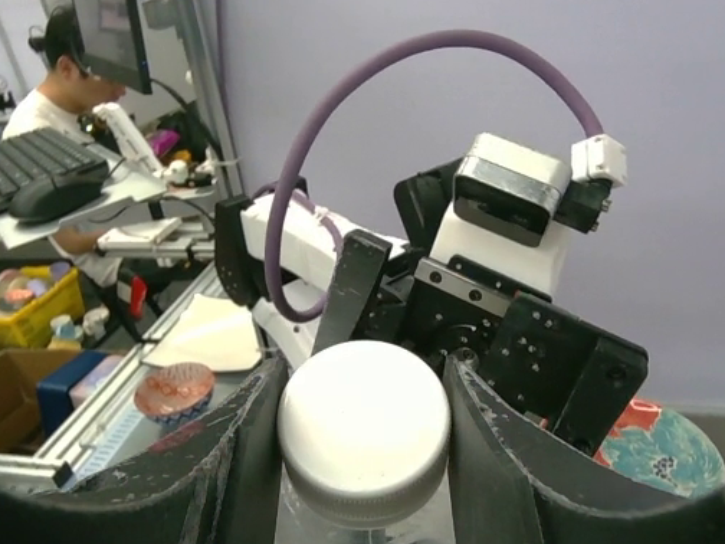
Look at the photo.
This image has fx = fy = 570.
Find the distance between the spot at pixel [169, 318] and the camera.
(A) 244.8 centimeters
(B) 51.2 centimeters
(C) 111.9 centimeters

(C)

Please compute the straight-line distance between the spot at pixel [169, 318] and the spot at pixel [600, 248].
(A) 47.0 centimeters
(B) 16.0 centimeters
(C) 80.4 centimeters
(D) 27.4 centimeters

(C)

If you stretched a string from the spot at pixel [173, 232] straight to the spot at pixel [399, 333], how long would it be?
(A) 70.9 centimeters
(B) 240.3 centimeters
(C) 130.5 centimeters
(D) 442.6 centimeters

(C)

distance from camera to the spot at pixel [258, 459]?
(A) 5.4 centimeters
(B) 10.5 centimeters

(B)

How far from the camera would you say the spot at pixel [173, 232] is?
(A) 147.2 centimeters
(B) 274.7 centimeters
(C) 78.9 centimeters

(A)

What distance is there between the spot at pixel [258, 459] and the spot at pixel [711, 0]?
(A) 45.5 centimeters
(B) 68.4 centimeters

(B)

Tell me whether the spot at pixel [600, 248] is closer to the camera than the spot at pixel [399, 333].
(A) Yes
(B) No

(B)

